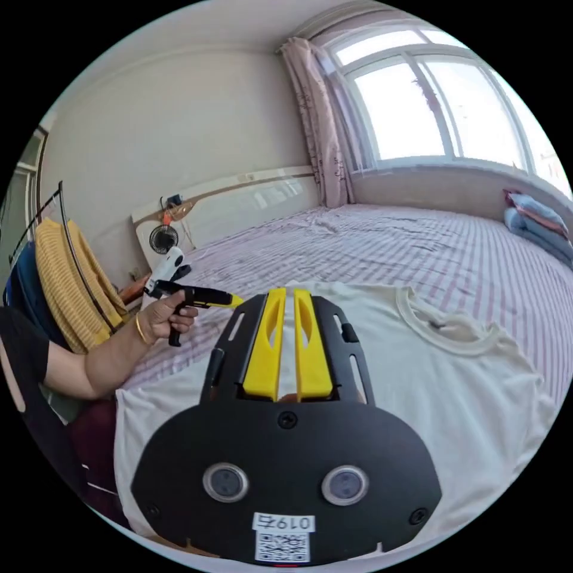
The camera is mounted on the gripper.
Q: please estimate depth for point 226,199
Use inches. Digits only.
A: 51.5
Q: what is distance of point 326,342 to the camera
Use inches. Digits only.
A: 3.0
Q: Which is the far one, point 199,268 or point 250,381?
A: point 199,268
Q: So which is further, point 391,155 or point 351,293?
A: point 391,155
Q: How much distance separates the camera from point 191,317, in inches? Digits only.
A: 11.6
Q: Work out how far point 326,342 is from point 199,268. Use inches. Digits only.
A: 38.2
